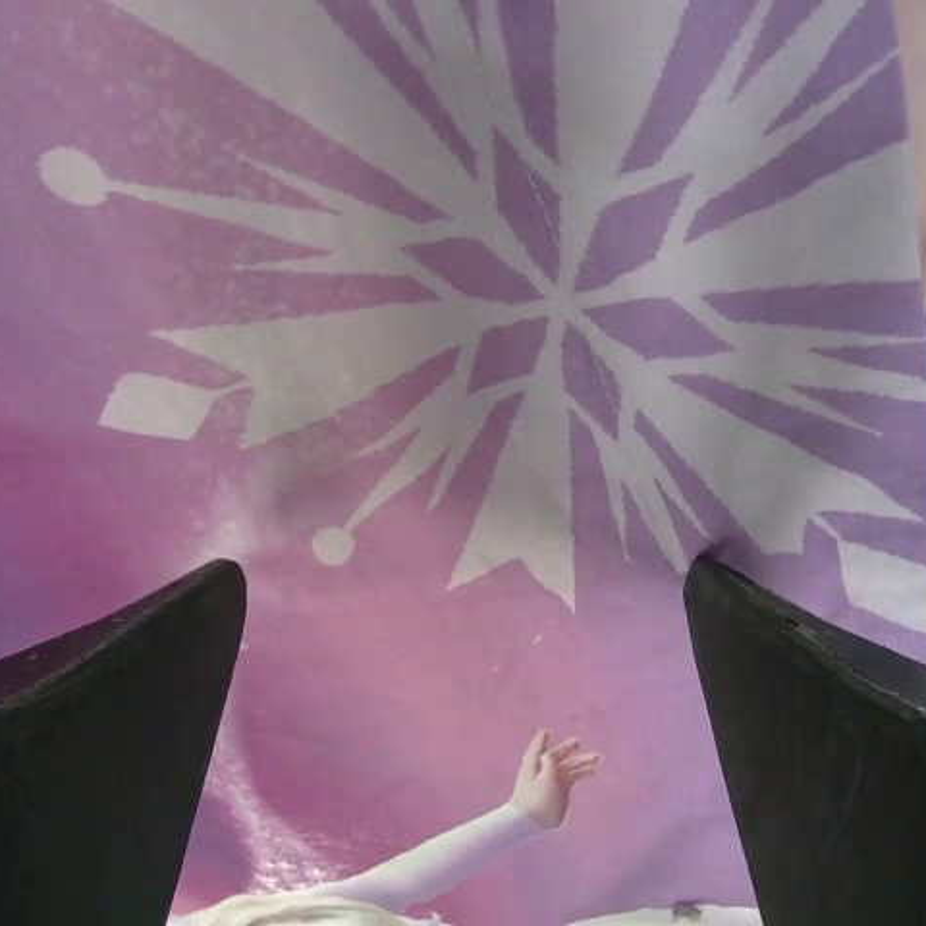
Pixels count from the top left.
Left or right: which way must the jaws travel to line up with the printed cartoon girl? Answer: Left
